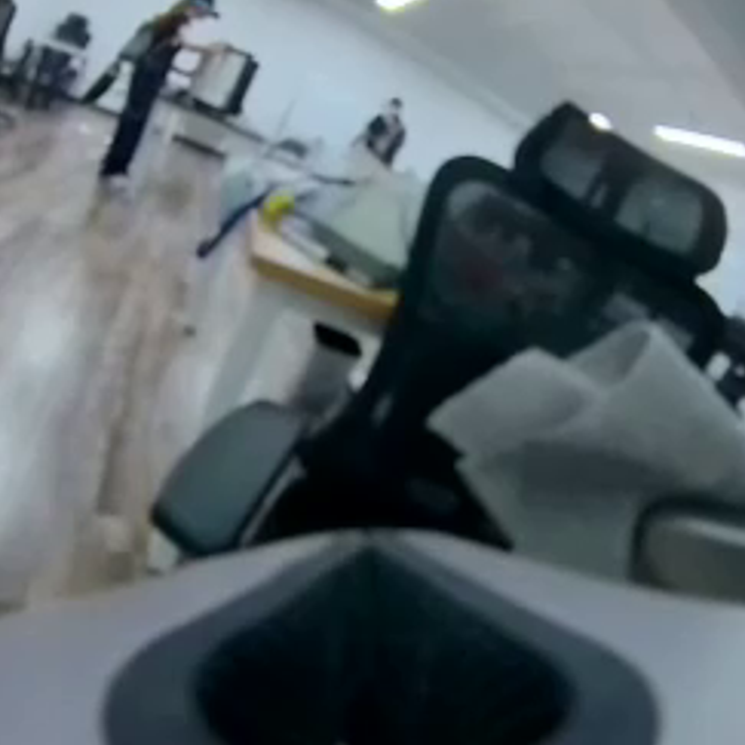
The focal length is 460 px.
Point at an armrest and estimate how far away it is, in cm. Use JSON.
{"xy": [222, 479], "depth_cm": 38.0}
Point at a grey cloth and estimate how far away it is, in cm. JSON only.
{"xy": [617, 430], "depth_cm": 11.9}
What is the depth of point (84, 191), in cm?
270.9
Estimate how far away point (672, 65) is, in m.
3.53
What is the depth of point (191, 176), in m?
4.42
